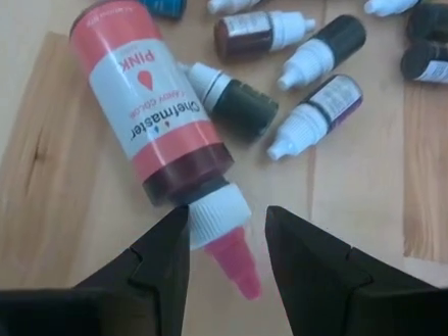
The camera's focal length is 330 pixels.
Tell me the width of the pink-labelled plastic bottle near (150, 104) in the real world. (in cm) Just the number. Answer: 3.2
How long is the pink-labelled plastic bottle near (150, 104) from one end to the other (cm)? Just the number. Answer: 12.0
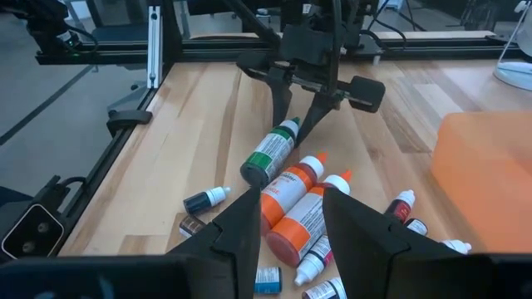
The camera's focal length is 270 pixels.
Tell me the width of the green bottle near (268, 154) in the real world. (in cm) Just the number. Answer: 3.6
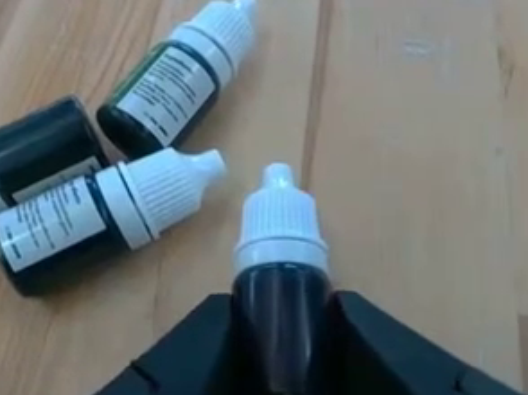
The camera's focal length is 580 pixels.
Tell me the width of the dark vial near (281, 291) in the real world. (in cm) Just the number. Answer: 1.6
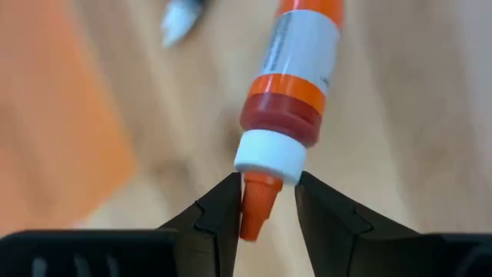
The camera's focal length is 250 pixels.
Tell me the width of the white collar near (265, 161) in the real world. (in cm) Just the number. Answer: 1.5
